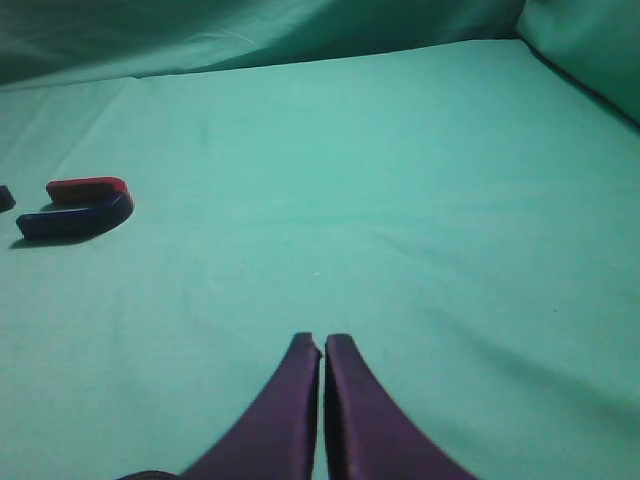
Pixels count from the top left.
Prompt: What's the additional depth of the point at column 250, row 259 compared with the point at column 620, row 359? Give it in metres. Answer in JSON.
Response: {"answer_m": 0.090}

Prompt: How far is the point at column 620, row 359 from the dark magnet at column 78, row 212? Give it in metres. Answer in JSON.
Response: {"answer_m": 0.362}

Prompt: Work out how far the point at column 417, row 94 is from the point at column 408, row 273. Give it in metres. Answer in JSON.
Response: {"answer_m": 0.246}

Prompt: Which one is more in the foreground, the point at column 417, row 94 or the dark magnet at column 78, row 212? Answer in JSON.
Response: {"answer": "dark magnet at column 78, row 212"}

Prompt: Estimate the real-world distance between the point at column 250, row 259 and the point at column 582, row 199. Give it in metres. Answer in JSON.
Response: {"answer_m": 0.231}

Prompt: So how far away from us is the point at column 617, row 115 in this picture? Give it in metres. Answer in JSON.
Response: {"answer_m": 0.414}

